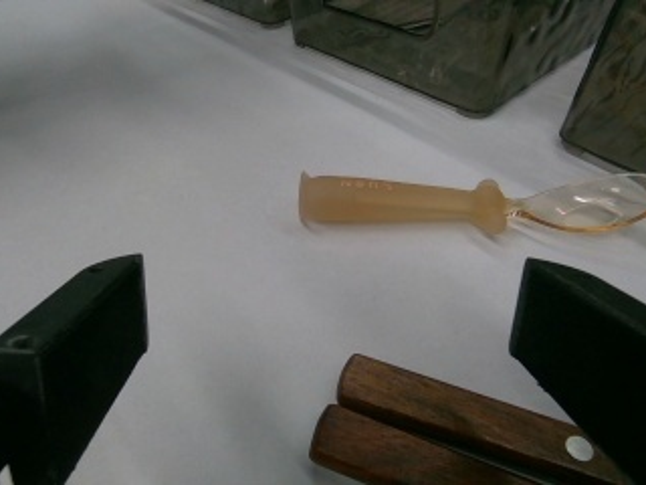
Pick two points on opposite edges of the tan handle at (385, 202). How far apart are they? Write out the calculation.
True size ≈ 7.7 cm
Edges: (299, 200), (503, 207)
Apparent size = √((503 − 299)² + (207 − 200)²) = 204 px
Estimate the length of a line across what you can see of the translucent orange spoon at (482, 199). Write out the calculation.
True size ≈ 1.9 cm
Edges: (482, 182), (482, 229)
Apparent size = 229 − 182 = 47 px
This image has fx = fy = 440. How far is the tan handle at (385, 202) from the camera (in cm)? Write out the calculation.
Depth = focal length × true size / apparent size = 440 × 7.7 / 204 = 16.6 cm
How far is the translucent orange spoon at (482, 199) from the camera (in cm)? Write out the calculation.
Depth = focal length × true size / apparent size = 440 × 1.9 / 47 = 17.8 cm
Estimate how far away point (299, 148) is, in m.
0.220
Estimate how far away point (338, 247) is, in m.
0.173
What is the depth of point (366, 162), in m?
0.205
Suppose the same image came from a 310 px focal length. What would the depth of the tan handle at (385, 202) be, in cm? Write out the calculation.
Depth = focal length × true size / apparent size = 310 × 7.7 / 204 = 11.7 cm
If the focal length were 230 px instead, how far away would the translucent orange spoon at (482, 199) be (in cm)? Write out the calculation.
Depth = focal length × true size / apparent size = 230 × 1.9 / 47 = 9.3 cm
